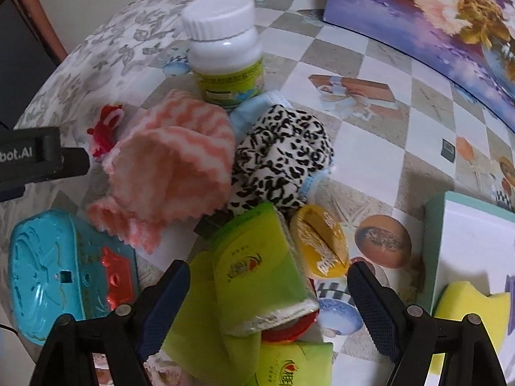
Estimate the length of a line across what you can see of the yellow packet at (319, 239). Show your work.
Real size ≈ 5.0 cm
Edges: (306, 204), (335, 278)
Size in pixels = √((335 − 306)² + (278 − 204)²) = 79 px
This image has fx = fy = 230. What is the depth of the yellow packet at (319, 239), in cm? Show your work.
Distance from the camera = focal length × real size / size in pixels = 230 × 5.0 / 79 = 14.6 cm
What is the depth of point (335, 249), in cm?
14.0
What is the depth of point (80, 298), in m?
0.080
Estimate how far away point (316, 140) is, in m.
0.149
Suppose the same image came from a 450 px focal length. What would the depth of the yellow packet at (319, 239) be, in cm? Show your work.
Distance from the camera = focal length × real size / size in pixels = 450 × 5.0 / 79 = 28.5 cm
